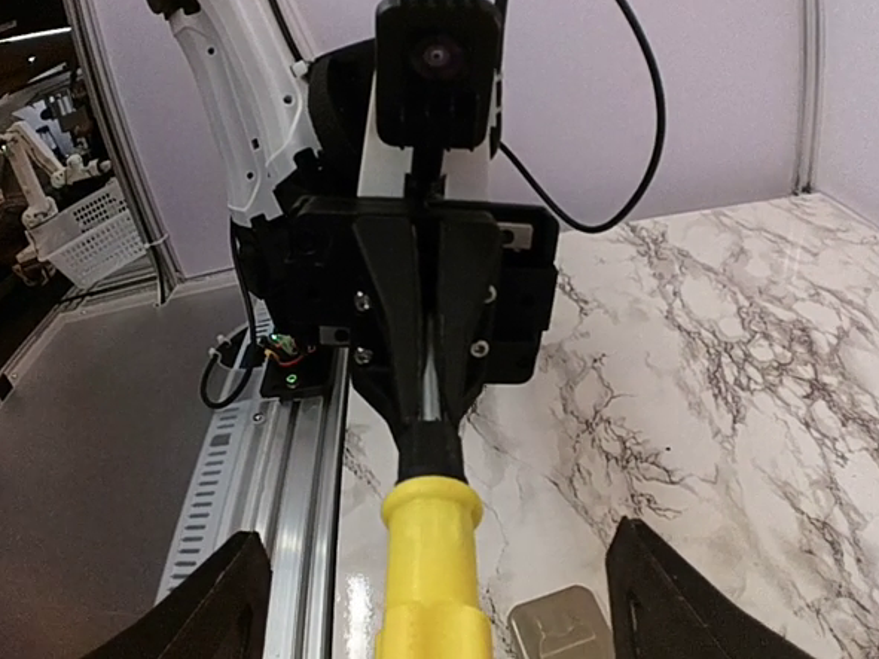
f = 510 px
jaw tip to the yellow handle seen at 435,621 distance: 33 millimetres
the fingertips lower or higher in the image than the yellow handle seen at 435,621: higher
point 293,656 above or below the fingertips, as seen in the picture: below
